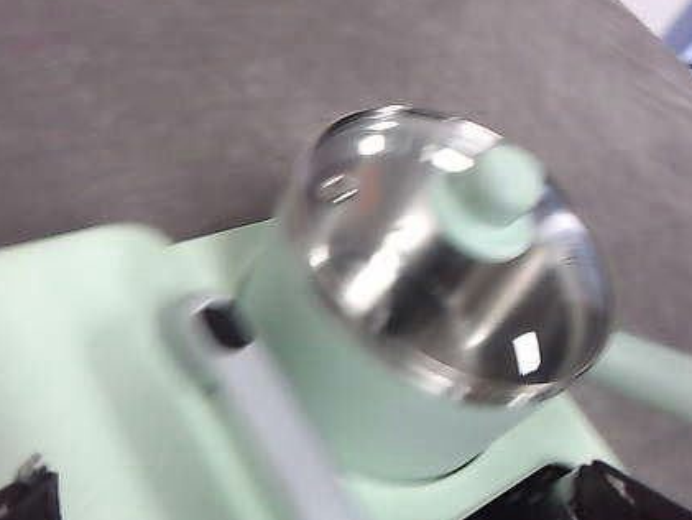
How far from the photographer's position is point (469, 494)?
0.357m

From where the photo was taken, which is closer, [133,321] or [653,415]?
[133,321]

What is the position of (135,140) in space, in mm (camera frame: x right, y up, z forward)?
(-140, 79, 500)

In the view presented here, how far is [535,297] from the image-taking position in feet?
1.027

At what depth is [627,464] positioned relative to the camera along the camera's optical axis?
19.24 inches

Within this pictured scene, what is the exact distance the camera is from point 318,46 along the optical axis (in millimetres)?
653

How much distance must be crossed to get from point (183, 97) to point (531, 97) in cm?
35.2

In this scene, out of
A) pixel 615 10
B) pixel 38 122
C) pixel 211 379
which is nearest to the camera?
pixel 211 379

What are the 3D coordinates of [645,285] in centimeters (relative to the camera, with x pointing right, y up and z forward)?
(24.3, -2.1, 61.7)

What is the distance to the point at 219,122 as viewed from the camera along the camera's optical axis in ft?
1.785

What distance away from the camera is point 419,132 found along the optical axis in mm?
350

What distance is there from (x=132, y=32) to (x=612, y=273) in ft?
1.372

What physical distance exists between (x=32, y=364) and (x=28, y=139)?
23.1 centimetres

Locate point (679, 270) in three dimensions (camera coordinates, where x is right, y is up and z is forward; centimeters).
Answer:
(28.3, -1.0, 64.8)

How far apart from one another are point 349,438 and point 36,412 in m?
0.129

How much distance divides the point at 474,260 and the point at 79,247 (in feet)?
0.555

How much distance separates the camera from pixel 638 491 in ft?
0.350

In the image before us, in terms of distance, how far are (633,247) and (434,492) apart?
0.374 meters

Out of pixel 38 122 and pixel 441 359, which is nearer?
pixel 441 359

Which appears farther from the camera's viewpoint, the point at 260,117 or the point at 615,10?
the point at 615,10

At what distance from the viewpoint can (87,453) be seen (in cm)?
26.9

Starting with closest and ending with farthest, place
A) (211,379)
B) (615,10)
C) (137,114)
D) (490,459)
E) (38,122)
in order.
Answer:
1. (211,379)
2. (490,459)
3. (38,122)
4. (137,114)
5. (615,10)

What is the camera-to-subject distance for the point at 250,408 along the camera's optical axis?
264 millimetres
